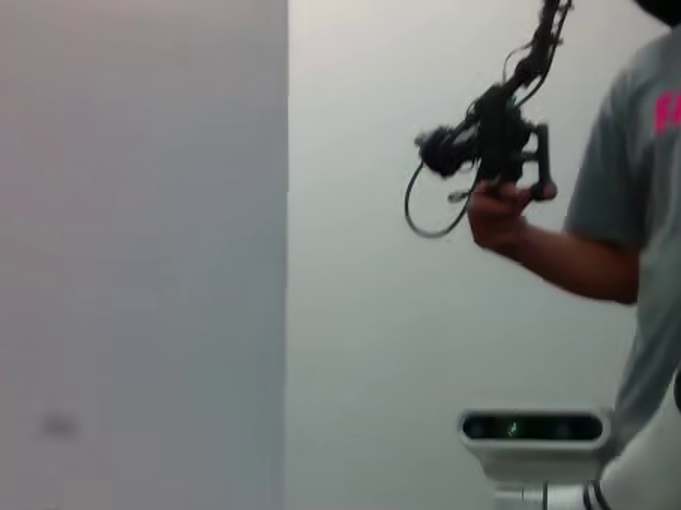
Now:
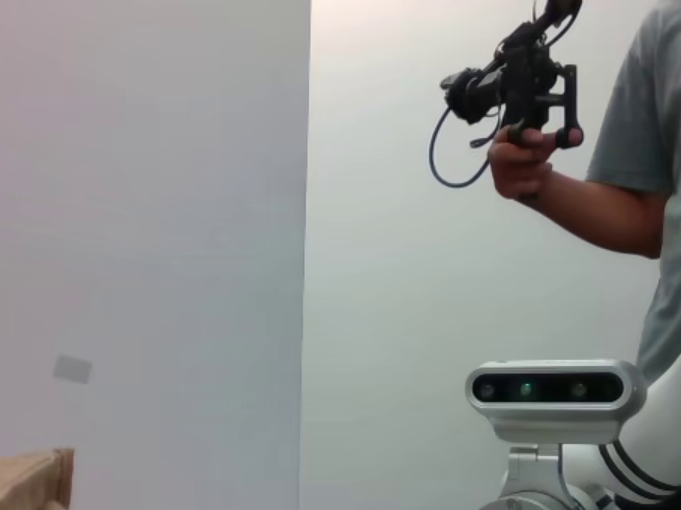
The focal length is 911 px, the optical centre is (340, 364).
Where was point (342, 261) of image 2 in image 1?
[325, 304]
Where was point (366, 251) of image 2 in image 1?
[349, 294]
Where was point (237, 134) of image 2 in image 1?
[220, 191]
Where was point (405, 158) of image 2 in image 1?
[386, 203]
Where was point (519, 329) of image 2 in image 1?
[500, 370]
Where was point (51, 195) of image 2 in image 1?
[38, 251]
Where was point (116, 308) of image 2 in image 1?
[101, 360]
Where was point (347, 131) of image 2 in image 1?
[329, 177]
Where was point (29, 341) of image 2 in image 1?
[15, 394]
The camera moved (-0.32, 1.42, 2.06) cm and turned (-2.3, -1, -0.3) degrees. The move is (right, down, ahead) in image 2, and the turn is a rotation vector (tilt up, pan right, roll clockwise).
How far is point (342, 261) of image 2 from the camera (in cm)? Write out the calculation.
Same point in image 1: (325, 304)
Lens distortion: small
Corrected for the turn = (325, 304) rotated by (2.3, 1, 0.3) degrees = (341, 267)
Parallax in y = 267 - 261 = 6 px, too small to triangulate
Depth ≈ 231.5 cm
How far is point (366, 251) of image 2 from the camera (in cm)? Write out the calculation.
Same point in image 1: (349, 294)
Lens distortion: small
Corrected for the turn = (349, 294) rotated by (2.3, 1, 0.3) degrees = (365, 257)
Parallax in y = 257 - 251 = 6 px, too small to triangulate
Depth ≈ 231.5 cm
